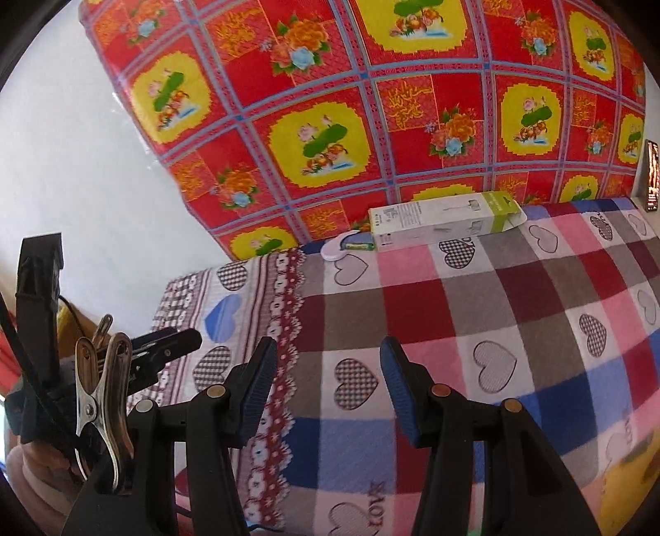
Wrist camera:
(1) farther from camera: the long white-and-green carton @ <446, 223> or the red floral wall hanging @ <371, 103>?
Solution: long white-and-green carton
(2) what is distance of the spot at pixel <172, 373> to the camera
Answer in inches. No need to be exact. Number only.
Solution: 13
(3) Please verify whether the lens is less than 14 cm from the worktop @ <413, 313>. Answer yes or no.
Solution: No
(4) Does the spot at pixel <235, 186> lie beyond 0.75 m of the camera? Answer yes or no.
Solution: No
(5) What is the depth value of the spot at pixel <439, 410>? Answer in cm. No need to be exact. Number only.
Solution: 7
